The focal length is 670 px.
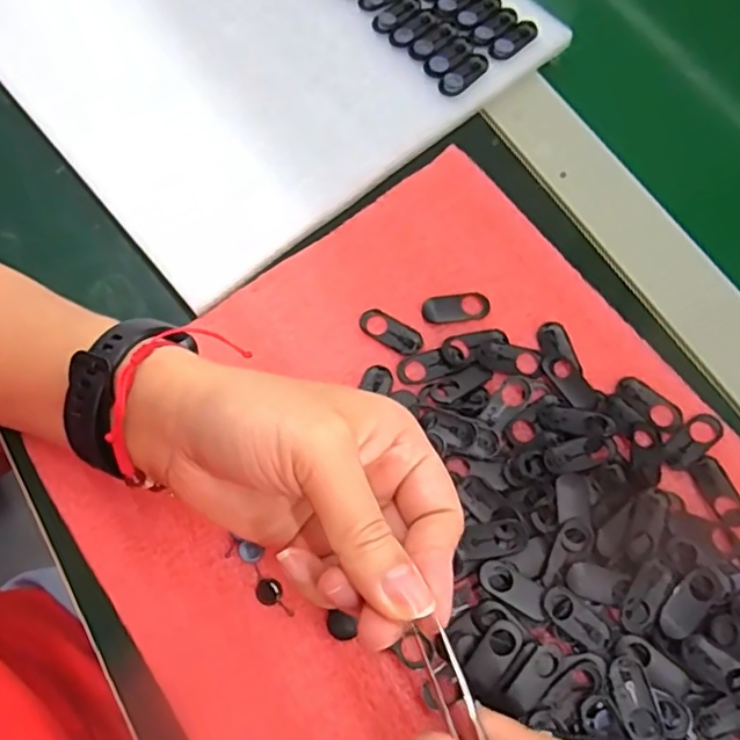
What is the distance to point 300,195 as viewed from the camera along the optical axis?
0.348m

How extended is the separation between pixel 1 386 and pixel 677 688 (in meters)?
0.290

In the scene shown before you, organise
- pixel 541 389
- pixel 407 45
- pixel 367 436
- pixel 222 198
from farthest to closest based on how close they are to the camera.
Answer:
1. pixel 407 45
2. pixel 222 198
3. pixel 541 389
4. pixel 367 436

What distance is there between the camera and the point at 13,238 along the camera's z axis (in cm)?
35.2

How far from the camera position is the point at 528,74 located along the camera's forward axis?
0.381 metres

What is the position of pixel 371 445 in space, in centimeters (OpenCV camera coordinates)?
(0.0, 2.6, 23.0)

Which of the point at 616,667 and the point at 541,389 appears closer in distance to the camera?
the point at 616,667

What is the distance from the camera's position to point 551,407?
30.5 centimetres

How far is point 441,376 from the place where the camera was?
31.4 cm

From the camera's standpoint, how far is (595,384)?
0.315 m

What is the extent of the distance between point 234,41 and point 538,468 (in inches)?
11.45

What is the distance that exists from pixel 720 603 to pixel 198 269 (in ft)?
0.890

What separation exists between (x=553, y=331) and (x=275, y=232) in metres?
0.144

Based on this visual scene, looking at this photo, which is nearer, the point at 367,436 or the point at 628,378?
the point at 367,436

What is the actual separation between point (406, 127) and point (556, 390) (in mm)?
161

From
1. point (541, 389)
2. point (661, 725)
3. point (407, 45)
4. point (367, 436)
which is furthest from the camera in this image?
point (407, 45)

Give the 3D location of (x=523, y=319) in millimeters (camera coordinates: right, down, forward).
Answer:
(72, -24, 325)

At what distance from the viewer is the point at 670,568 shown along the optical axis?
0.276 metres

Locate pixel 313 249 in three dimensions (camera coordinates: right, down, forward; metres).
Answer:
(-0.029, -0.060, 0.340)

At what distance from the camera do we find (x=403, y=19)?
1.263 ft

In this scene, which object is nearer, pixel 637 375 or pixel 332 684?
pixel 332 684

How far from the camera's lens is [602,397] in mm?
308

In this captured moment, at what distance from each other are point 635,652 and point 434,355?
148 millimetres
